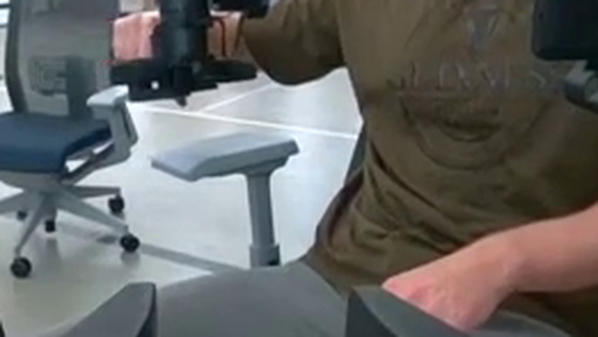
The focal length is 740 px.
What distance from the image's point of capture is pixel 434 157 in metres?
0.719

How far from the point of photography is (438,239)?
2.377 feet

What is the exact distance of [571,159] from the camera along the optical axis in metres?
0.671

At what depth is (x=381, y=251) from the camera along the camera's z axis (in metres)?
0.751

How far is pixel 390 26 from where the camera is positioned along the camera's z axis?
2.410 ft

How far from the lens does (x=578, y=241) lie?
61.1 centimetres

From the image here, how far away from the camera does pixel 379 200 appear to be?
76.3cm

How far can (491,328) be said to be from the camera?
63.2cm

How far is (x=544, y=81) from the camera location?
2.184 feet

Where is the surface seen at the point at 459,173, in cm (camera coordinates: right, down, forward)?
(14.2, 0.5, 70.8)
